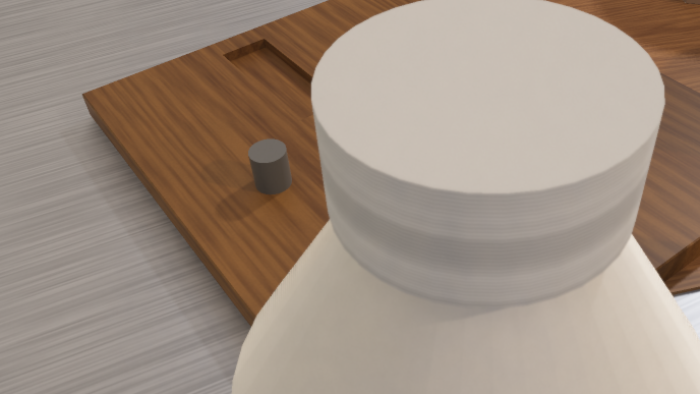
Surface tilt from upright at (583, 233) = 0 degrees
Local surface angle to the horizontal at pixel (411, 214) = 90 degrees
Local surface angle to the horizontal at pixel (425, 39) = 0 degrees
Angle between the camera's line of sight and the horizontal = 42 degrees
